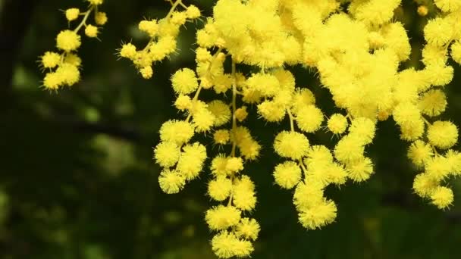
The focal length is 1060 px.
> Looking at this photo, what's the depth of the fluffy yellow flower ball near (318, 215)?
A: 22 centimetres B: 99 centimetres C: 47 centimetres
A
